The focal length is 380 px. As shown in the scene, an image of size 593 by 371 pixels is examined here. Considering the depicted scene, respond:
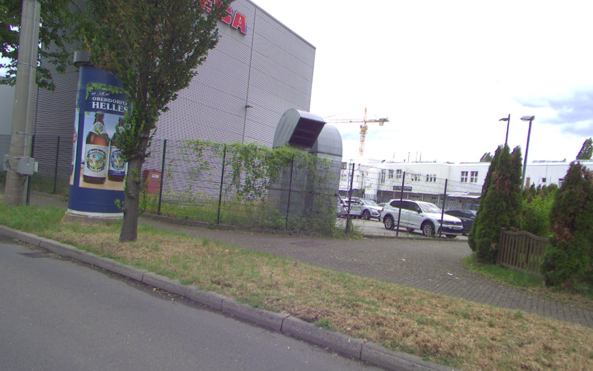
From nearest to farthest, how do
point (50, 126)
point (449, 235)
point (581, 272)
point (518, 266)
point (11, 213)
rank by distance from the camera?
point (581, 272)
point (518, 266)
point (11, 213)
point (449, 235)
point (50, 126)

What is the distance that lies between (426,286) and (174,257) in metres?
4.82

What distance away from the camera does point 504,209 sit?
33.2 ft

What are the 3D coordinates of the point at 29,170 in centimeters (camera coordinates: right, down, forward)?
(-797, -40, 1205)

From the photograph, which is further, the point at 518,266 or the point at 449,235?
the point at 449,235

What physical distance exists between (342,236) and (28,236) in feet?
29.8

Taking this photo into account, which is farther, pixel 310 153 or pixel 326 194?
pixel 310 153

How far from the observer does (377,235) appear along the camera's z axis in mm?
15803

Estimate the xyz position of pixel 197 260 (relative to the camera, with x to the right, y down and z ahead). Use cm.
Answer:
(-185, 136, 728)

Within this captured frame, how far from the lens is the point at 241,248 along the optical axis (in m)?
8.60

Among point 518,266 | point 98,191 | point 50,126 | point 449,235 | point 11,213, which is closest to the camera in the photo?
point 518,266

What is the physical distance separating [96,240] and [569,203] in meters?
9.63

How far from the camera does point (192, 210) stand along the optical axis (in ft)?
45.9

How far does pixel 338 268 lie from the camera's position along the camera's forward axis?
8.42m

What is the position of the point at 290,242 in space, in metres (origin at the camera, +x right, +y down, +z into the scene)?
(-0.16, 1.66, 11.61)

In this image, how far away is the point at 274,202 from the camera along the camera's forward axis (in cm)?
1283

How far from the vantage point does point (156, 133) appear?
8.22 meters

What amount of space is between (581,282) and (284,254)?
21.6ft

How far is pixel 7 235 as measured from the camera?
360 inches

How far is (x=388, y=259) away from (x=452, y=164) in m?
73.3

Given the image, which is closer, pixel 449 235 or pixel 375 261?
pixel 375 261

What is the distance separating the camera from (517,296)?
7.16m

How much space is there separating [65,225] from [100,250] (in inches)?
119
